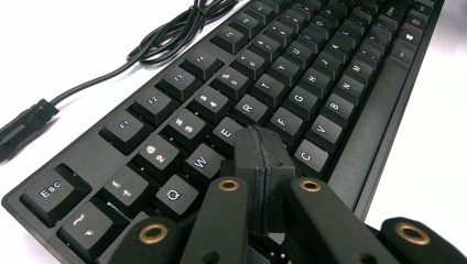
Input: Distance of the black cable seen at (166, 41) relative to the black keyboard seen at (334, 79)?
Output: 4.7in
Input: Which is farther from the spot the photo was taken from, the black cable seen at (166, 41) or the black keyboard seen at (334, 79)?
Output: The black cable
